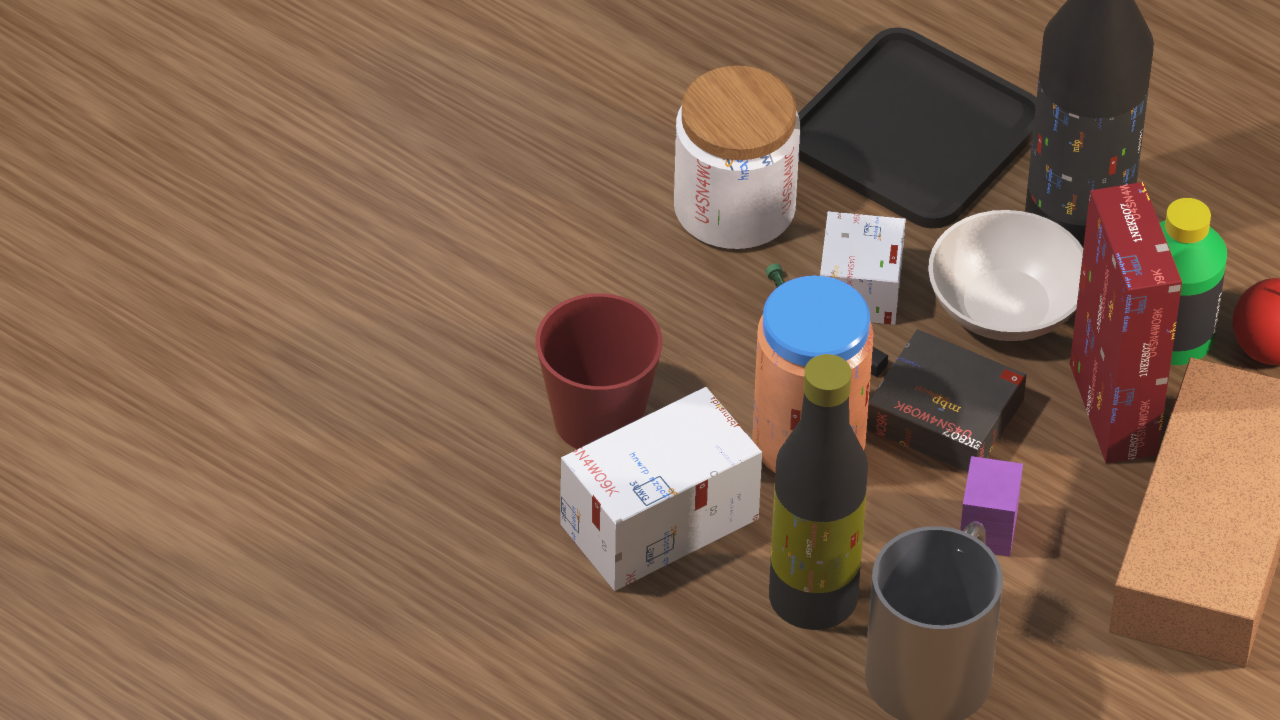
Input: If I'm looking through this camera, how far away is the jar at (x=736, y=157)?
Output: Roughly 3.75 meters.
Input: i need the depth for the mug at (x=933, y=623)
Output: Roughly 3.60 meters.
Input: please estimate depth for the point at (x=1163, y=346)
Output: Roughly 3.62 meters.
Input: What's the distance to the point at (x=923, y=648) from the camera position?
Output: Roughly 3.49 meters.
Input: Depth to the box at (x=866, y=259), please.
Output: Roughly 3.76 meters.
